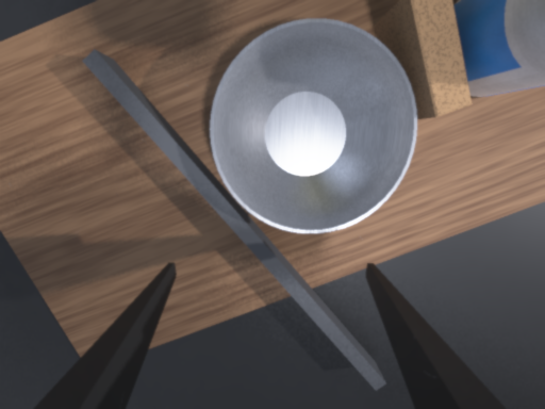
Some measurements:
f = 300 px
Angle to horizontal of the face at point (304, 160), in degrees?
0
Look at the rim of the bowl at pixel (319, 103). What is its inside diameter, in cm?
10.0
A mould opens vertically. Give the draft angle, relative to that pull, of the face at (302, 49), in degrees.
40
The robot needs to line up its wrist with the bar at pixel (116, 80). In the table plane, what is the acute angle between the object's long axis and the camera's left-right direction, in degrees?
51
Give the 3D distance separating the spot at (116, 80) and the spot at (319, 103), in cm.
10.9
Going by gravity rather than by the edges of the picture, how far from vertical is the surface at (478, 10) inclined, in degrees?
0
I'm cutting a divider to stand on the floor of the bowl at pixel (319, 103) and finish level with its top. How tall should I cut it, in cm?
3.0
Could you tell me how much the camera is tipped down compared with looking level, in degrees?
77
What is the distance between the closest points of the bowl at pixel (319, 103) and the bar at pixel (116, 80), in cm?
1.2
